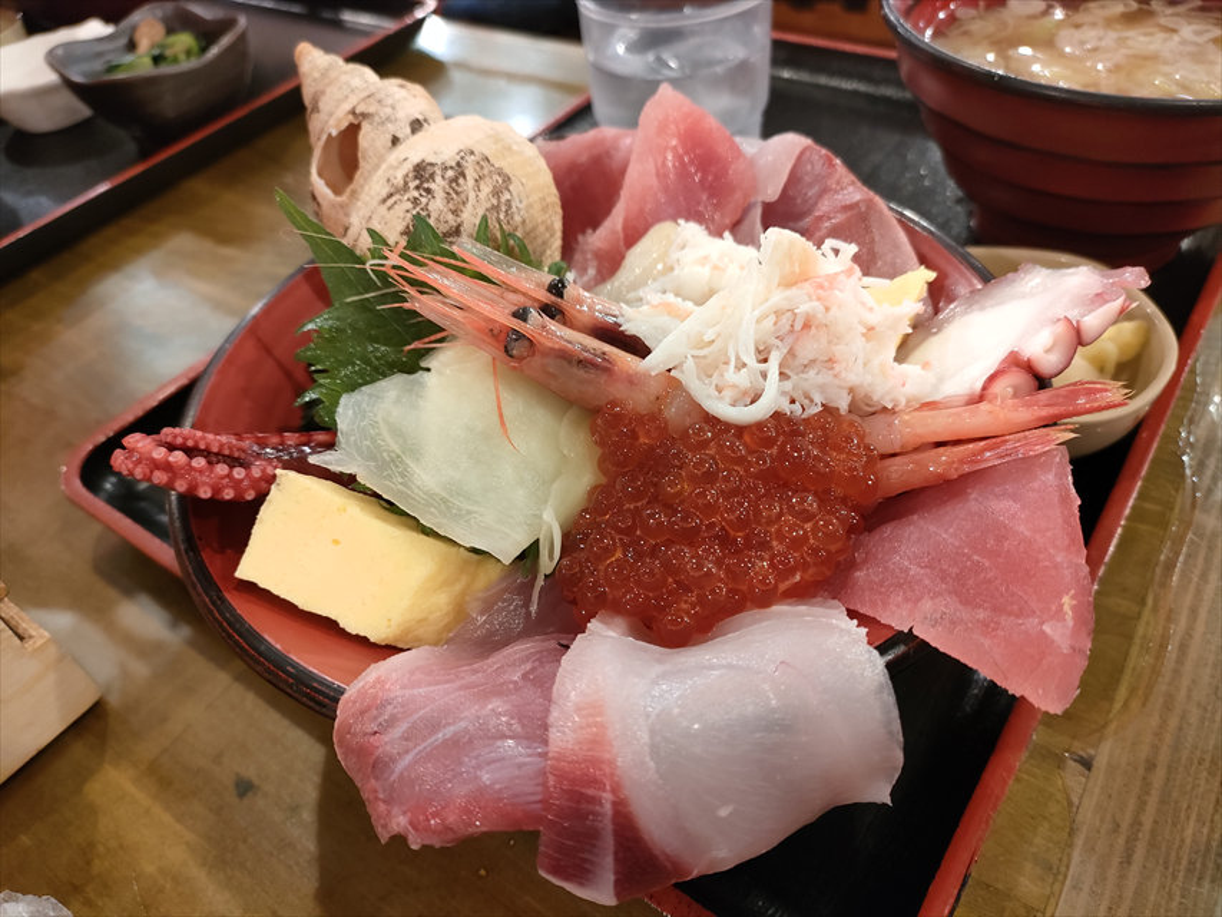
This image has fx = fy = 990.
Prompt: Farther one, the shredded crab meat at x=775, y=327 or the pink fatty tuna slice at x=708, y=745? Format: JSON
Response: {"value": "shredded crab meat"}

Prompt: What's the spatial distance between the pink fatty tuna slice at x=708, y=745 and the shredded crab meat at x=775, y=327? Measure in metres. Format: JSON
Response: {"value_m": 0.079}

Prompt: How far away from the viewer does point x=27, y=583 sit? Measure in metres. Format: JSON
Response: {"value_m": 0.249}

